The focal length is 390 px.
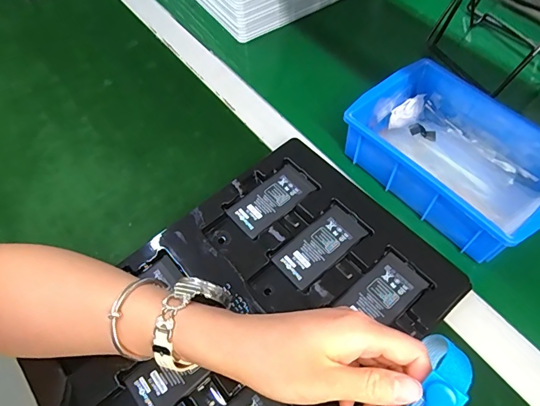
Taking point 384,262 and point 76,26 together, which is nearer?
point 384,262

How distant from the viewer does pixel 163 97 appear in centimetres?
51.4

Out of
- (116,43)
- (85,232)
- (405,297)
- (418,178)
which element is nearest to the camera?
(405,297)

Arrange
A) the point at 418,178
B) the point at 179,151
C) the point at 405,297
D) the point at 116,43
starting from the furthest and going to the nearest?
the point at 116,43 → the point at 179,151 → the point at 418,178 → the point at 405,297

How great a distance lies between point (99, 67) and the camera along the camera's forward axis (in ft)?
1.824

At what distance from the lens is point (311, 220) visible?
15.08 inches

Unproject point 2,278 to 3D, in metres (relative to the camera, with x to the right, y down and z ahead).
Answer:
(-0.205, 0.057, 0.300)

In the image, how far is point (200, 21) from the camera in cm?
67.1

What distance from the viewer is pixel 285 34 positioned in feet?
2.007

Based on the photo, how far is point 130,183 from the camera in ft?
1.469

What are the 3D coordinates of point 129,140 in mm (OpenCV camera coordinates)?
(-174, -78, 484)

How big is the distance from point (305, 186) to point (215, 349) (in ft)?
0.674

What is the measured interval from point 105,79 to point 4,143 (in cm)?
15.1

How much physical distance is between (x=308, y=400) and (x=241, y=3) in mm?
481

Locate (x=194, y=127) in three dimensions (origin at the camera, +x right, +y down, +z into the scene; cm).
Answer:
(-9.3, -9.3, 48.4)

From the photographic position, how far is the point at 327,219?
382mm

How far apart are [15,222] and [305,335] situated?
13.83 inches

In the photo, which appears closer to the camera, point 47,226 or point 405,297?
point 405,297

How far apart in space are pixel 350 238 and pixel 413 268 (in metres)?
0.061

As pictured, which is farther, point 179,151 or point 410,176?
point 179,151

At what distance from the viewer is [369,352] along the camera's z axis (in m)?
0.244

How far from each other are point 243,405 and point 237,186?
20.4 centimetres

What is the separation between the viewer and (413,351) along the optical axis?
24.3cm
